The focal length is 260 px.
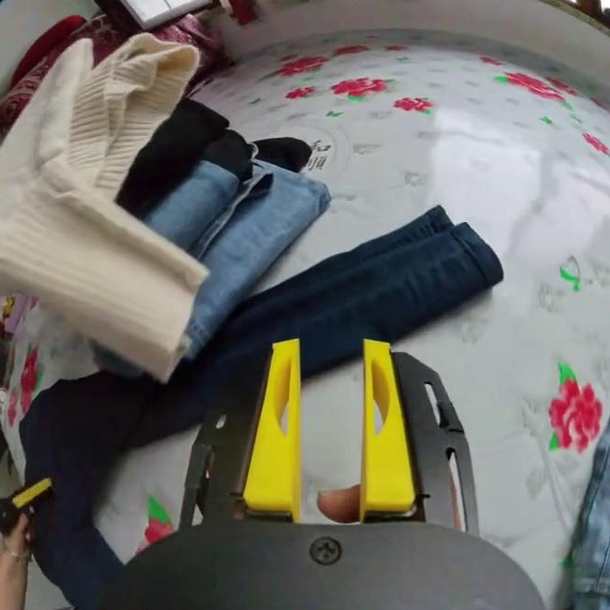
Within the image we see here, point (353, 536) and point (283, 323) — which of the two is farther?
point (283, 323)

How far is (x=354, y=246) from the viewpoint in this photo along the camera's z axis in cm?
37.6

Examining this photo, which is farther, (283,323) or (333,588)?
(283,323)

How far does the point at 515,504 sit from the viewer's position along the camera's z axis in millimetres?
172

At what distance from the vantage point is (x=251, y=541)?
39 millimetres

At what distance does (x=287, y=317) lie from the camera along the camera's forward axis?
0.340 meters

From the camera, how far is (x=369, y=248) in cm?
34.4

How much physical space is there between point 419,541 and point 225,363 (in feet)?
1.097

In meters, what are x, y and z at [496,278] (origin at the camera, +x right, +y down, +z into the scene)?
(0.218, -0.039, 0.255)

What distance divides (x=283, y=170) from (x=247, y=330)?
264mm

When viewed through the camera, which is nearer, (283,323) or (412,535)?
(412,535)

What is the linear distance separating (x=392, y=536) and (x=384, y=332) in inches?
10.49

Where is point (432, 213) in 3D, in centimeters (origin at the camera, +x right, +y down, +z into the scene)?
(17.4, -13.3, 33.4)

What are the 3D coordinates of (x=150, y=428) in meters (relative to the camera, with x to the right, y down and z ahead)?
(-0.243, 0.179, 0.336)

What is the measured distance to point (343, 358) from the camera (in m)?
0.299

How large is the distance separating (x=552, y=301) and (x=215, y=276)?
442 millimetres

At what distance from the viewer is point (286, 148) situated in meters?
0.474

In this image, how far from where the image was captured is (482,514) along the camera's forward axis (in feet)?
0.593

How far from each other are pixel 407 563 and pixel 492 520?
0.953 ft

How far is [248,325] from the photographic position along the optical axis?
35.2cm

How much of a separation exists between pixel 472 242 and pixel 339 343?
20.5cm
